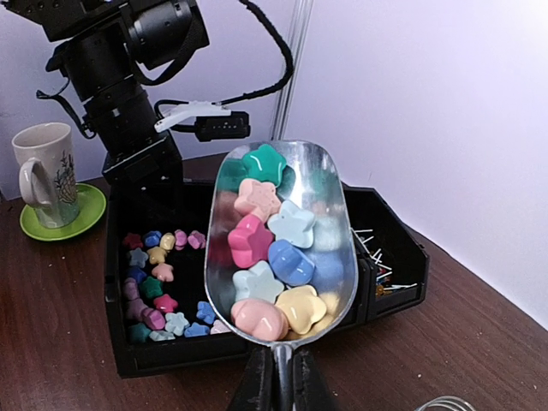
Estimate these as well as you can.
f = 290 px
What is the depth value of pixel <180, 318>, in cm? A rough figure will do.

Pixel <180, 318> sits about 24 centimetres away.

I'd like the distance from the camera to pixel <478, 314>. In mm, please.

It's about 380 millimetres away.

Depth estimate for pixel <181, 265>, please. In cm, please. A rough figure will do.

Around 29 centimetres.

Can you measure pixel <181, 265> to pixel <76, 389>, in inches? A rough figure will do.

The distance is about 7 inches.

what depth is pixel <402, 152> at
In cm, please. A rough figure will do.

Close to 56 centimetres.

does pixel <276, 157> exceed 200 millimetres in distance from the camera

Nope.

